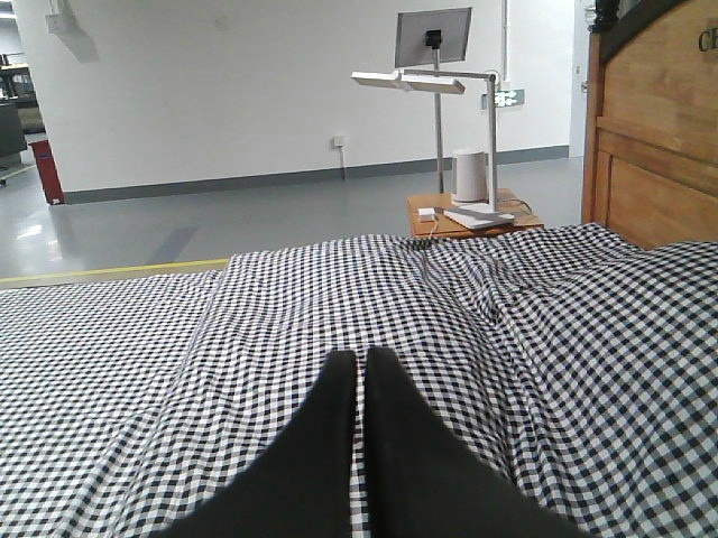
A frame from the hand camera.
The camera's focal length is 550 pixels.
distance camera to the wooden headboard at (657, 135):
115.8 cm
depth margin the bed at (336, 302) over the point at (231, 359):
15.4 cm
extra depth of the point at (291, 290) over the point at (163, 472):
52.3 cm
